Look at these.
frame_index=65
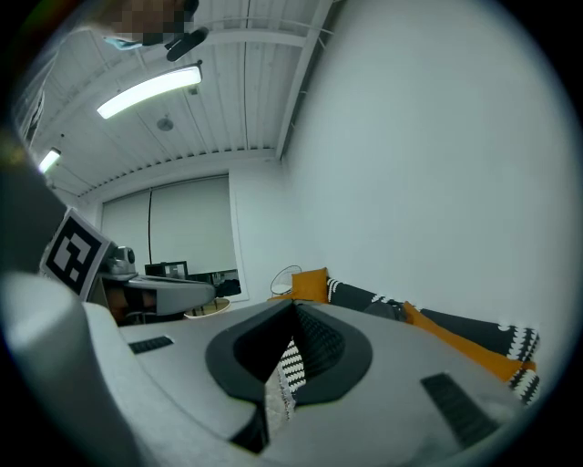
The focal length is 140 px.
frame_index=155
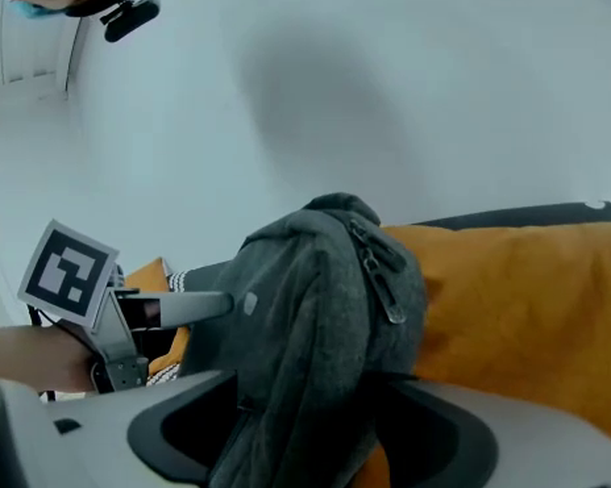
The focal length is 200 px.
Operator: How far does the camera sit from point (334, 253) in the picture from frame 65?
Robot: About 1.23 metres.
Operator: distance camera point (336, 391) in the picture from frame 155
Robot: About 0.08 metres.
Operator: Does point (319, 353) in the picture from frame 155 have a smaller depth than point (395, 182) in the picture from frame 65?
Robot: Yes.
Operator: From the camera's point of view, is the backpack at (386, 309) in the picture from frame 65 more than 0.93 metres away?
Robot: No.
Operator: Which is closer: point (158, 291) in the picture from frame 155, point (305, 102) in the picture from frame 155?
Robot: Point (305, 102) in the picture from frame 155.
